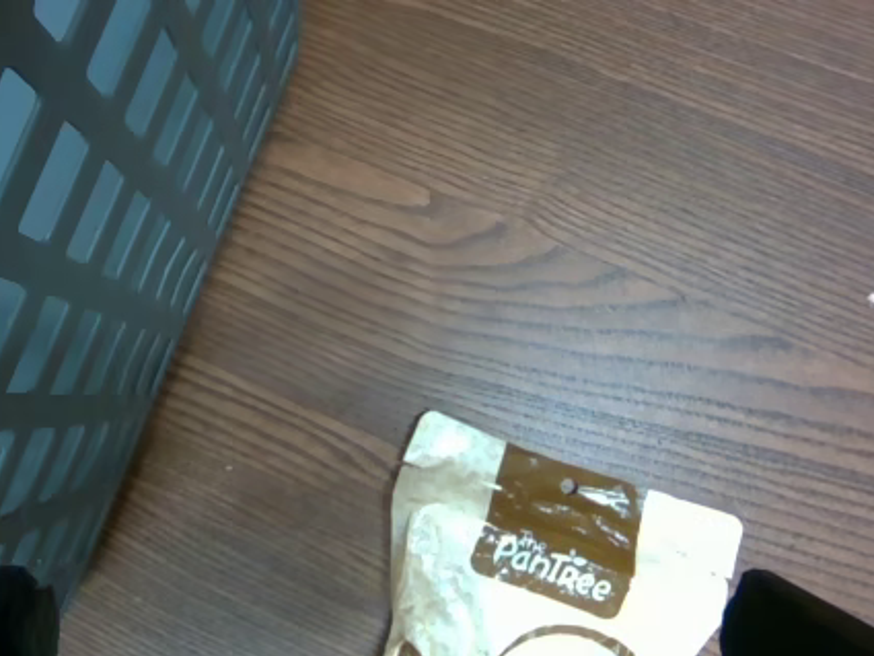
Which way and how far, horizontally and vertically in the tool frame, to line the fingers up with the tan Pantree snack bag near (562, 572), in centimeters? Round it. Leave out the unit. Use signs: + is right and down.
9, 14

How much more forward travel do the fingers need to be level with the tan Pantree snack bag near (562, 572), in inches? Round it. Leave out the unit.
6

